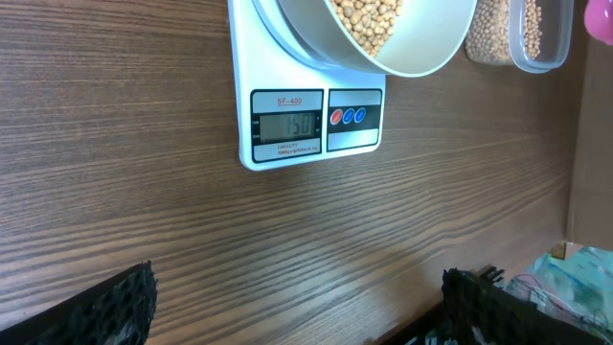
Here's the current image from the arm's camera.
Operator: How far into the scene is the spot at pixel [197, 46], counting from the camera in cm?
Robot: 21.8 cm
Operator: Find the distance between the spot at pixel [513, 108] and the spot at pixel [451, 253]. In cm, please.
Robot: 27.0 cm
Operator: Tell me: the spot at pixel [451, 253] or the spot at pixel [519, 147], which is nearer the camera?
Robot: The spot at pixel [451, 253]
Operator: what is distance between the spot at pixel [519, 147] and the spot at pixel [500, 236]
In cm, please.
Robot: 16.3 cm
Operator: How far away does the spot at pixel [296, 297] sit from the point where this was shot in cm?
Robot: 29.8 cm
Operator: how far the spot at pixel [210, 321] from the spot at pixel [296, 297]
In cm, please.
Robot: 8.4 cm
